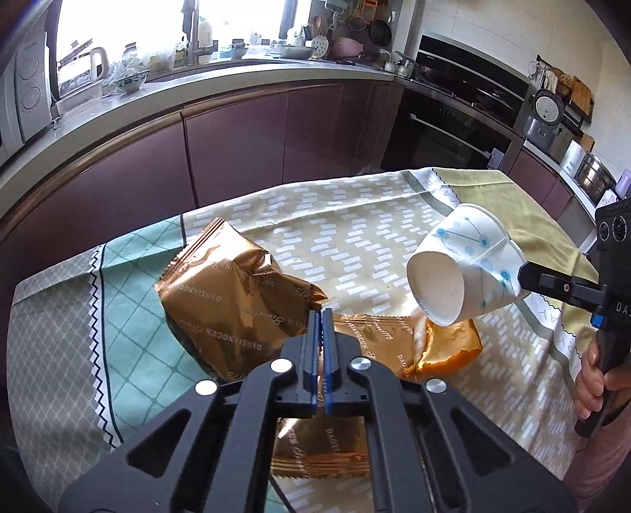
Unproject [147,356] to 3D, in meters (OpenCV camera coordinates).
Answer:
(-0.111, 0.066, 0.119)

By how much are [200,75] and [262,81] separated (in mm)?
154

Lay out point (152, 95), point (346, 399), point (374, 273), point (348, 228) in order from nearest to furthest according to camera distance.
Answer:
point (346, 399) → point (374, 273) → point (348, 228) → point (152, 95)

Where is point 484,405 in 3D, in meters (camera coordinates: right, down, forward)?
(0.126, 0.114, 0.125)

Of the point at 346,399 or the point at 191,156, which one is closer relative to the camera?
the point at 346,399

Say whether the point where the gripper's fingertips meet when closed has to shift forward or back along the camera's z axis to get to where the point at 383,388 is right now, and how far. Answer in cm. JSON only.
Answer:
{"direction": "back", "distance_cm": 6.5}

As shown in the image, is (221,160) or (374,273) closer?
(374,273)

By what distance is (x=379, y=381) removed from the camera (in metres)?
0.069

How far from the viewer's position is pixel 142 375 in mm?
109

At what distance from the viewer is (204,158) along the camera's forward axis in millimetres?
469

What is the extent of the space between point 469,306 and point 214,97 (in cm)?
54.7

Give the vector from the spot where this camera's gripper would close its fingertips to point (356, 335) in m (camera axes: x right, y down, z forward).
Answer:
(0.024, 0.015, 0.014)

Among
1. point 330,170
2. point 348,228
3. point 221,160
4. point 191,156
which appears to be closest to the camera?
point 348,228

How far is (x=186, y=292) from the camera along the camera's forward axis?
0.129 metres

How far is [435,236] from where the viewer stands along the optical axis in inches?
5.40

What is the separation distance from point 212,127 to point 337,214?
15.75 inches

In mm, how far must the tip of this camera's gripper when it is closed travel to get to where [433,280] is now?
72

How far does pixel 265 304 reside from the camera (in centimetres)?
13.5

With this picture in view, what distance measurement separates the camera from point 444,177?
1.095 ft

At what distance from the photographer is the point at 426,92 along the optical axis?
3.764ft

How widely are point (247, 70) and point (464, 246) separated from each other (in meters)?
0.599

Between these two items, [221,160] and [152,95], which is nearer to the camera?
[152,95]

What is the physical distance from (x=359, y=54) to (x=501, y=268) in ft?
5.929

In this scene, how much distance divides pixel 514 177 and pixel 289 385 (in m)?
1.671

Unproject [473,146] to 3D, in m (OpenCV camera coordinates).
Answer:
(0.973, -0.677, 1.186)

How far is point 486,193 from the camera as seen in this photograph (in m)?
0.354

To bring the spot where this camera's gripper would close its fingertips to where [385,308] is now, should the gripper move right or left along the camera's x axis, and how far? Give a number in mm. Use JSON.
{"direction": "right", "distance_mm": 51}
